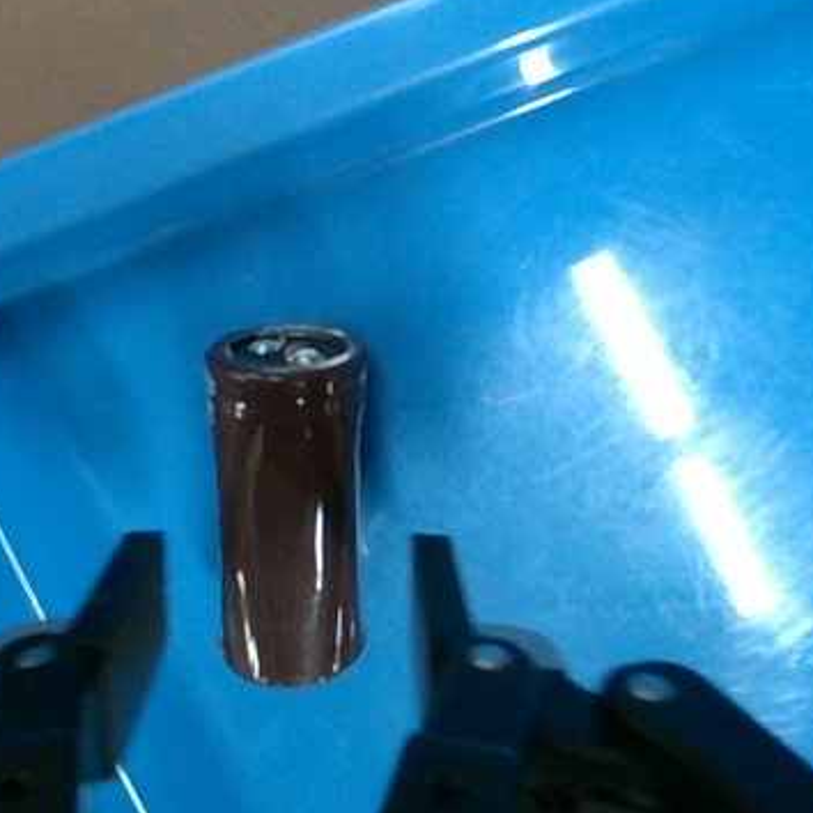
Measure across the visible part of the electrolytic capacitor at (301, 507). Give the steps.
Real span ≈ 2.3 cm
Opposite edges: (219, 507), (357, 507)
Span in the image = 357 − 219 = 138 px
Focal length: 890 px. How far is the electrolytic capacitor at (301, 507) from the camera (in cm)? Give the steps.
Depth = focal length × real span ÷ span in the image = 890 × 2.3 ÷ 138 = 14.8 cm
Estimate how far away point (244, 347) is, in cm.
15.7
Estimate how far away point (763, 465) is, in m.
0.18
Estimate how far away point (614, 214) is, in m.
0.17
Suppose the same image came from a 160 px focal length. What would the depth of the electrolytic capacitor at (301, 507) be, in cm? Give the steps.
Depth = focal length × real span ÷ span in the image = 160 × 2.3 ÷ 138 = 2.7 cm
